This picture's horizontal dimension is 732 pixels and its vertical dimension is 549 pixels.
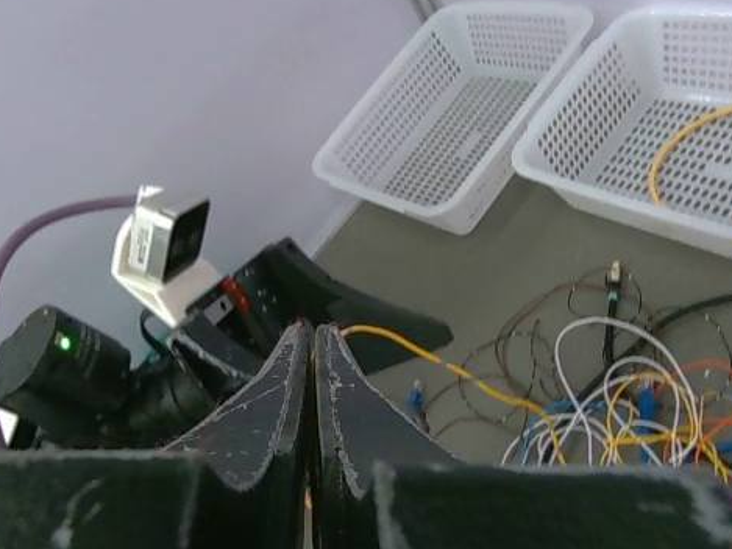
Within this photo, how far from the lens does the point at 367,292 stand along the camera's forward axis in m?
0.821

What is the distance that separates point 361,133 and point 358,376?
809 millimetres

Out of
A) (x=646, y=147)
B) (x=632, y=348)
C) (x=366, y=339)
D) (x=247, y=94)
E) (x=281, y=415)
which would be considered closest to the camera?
(x=281, y=415)

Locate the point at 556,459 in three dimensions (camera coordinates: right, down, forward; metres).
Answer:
(0.178, 0.174, 0.589)

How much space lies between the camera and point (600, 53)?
716 millimetres

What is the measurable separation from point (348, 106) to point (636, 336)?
0.542m

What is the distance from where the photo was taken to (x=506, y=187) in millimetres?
803

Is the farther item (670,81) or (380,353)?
(670,81)

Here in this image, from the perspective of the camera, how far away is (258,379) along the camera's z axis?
0.107 m

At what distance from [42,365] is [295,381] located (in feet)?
0.841

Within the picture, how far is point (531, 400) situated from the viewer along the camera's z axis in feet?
2.089

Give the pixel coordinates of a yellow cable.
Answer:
(497, 395)

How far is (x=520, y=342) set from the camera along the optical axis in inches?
26.64

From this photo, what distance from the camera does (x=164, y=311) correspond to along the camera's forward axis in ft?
1.042

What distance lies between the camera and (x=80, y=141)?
0.710 metres

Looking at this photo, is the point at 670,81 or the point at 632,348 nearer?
the point at 632,348

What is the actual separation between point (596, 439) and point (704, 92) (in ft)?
1.420

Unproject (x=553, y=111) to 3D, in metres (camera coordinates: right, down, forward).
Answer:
(0.212, -0.186, 0.701)
